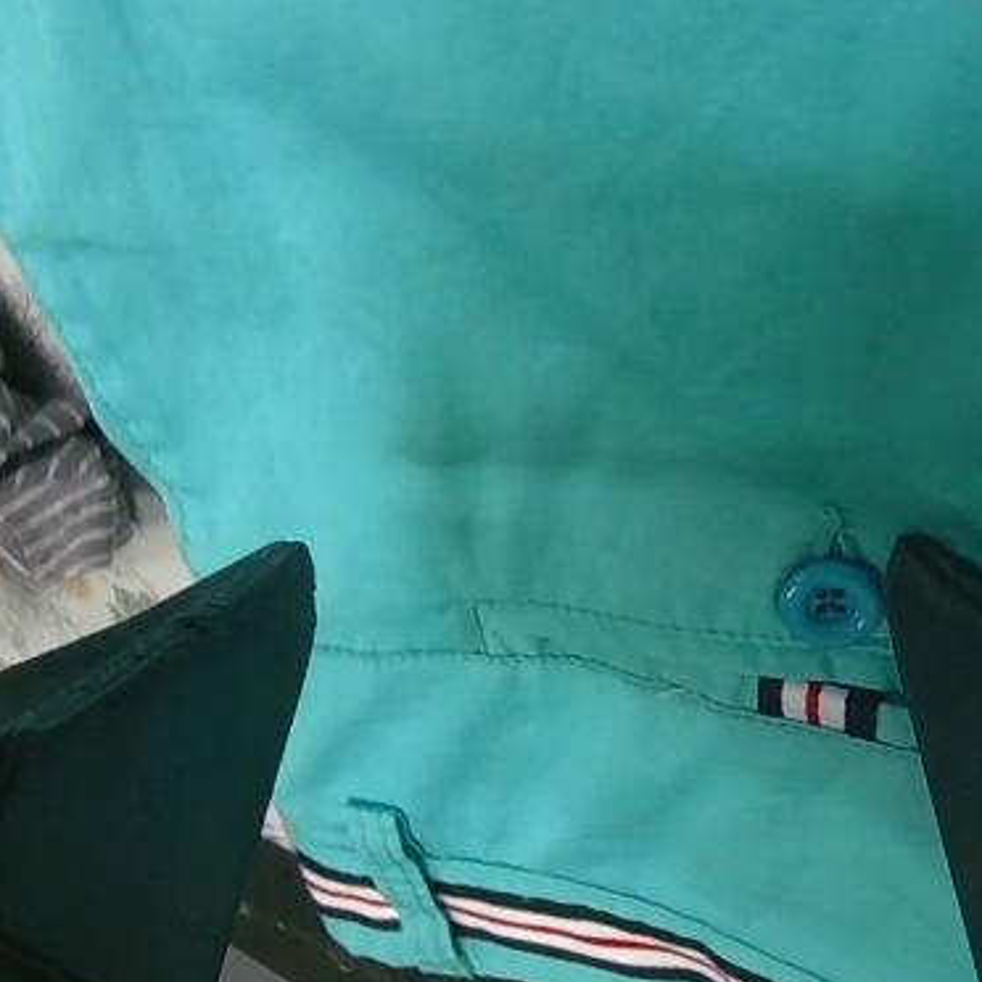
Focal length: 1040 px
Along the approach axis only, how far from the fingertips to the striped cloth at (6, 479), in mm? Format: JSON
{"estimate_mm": 75}
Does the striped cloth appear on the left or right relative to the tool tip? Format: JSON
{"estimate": "left"}
